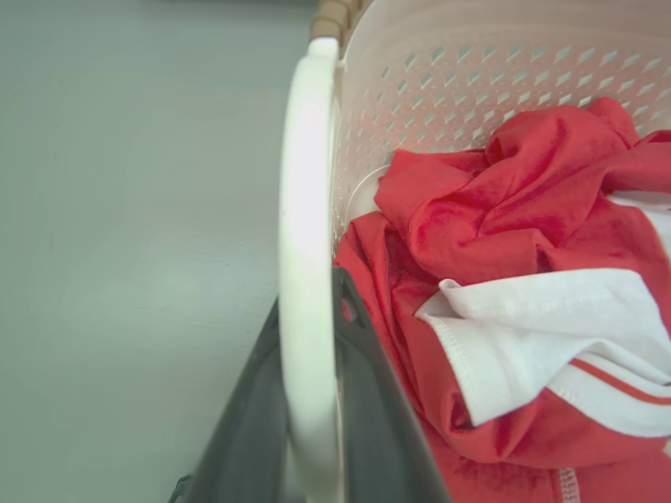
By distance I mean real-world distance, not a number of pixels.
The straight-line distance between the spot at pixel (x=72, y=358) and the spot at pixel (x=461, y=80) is 39 cm.
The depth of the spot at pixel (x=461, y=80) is 19 cm.
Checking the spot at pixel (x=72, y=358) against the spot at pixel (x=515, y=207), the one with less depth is the spot at pixel (x=515, y=207).
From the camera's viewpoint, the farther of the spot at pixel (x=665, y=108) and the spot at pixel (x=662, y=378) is the spot at pixel (x=665, y=108).
